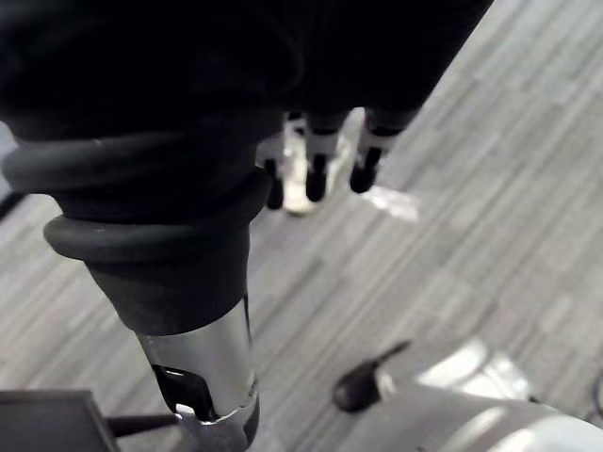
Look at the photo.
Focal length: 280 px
distance from the surface at (287, 392) to the surface at (217, 251) is roughly 21.9 in
The surface at (335, 286) and the surface at (253, 318) sit about 7.3 in from each other.
The surface at (380, 302) is at a depth of 21.7 in.
The estimated distance from the surface at (211, 298) to the surface at (380, 302) is 20.9 in.
